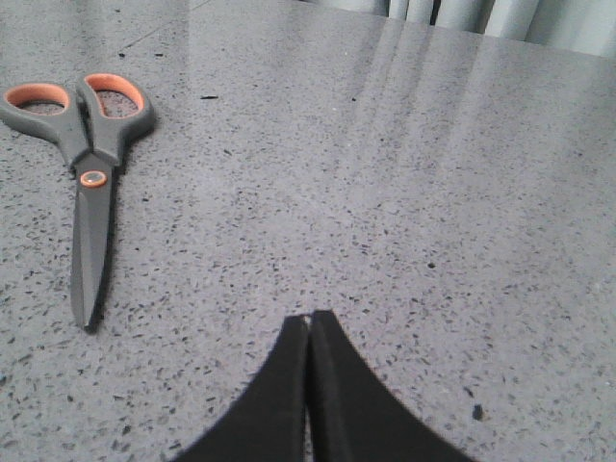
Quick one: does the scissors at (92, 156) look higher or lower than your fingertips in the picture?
higher

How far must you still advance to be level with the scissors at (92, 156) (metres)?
0.130

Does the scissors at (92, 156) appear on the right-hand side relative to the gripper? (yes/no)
no

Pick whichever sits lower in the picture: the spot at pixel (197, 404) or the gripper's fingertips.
the spot at pixel (197, 404)

